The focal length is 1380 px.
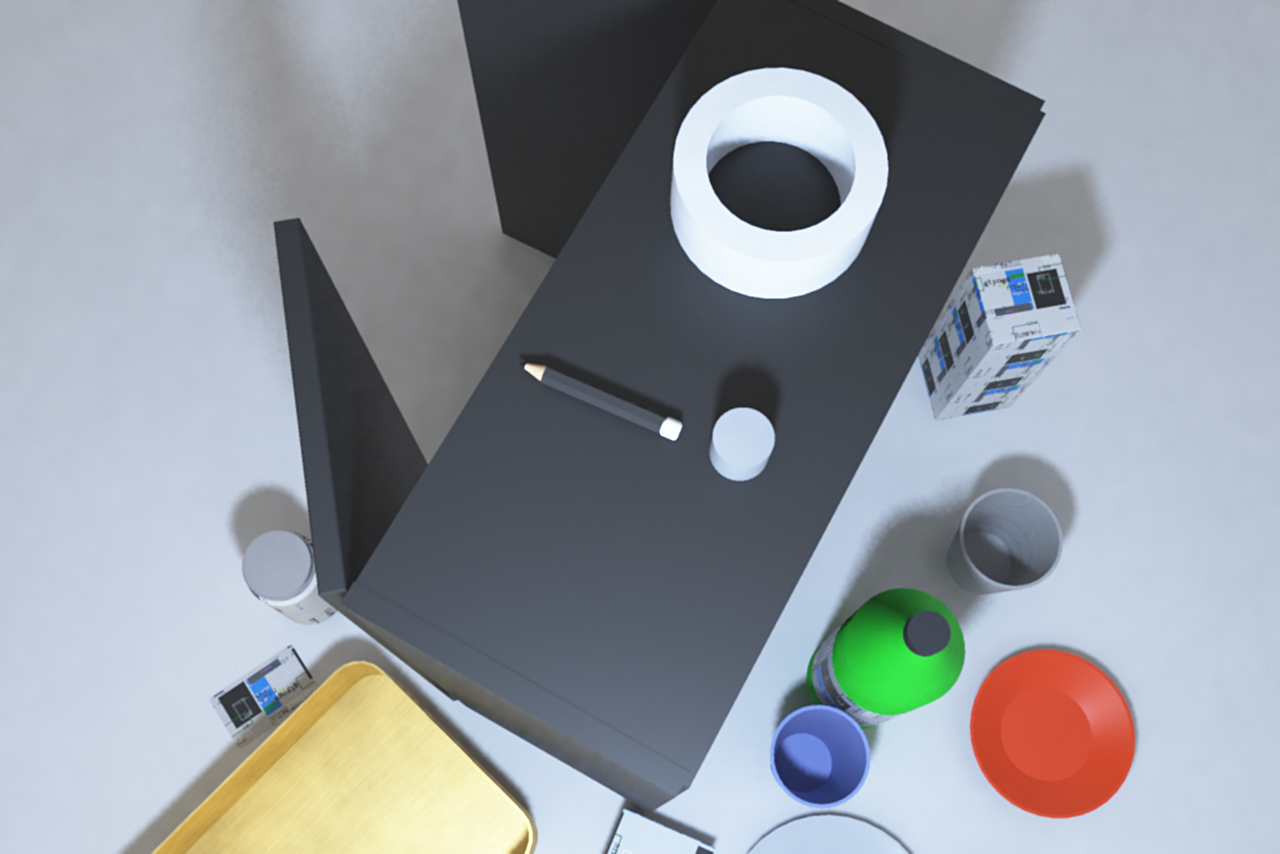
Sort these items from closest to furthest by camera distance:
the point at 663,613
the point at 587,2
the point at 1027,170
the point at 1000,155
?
the point at 663,613, the point at 1000,155, the point at 587,2, the point at 1027,170

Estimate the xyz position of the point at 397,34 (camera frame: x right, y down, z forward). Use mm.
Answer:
(-251, -406, 1427)

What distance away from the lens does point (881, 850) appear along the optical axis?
1192 mm

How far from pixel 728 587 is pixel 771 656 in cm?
58.7

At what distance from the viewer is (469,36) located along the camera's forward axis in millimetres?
1021

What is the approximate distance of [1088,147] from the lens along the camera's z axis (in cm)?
140.2

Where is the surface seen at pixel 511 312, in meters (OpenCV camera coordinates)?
(-0.125, -0.111, 1.342)

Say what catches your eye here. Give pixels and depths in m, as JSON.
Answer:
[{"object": "bottle", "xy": [888, 658], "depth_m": 0.985}, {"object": "jar", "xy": [285, 576], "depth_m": 1.130}]

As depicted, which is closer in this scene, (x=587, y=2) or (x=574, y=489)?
(x=574, y=489)

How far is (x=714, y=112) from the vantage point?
70.5 centimetres

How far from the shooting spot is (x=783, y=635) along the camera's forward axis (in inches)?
49.53

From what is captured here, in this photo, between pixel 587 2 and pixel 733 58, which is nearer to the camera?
pixel 733 58

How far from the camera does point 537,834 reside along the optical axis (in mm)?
1199

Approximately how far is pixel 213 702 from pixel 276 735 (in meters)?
0.117

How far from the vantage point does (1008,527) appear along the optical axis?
1.254 meters

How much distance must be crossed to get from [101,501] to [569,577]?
759 millimetres

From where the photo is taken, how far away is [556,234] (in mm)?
1296

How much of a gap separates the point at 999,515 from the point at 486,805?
524 mm
